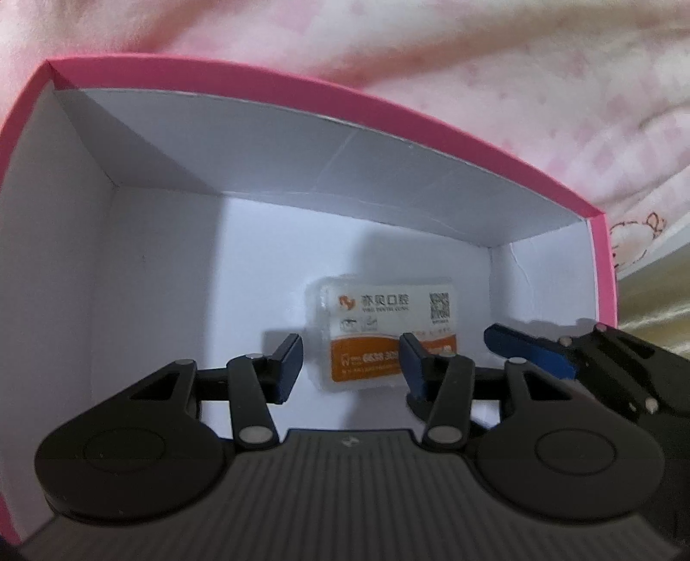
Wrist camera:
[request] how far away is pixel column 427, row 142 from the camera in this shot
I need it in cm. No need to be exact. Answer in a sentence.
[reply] That's 12 cm.
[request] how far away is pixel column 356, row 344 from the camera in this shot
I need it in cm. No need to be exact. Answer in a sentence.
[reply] That's 16 cm.
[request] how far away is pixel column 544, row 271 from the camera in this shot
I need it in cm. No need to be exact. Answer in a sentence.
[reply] That's 19 cm.
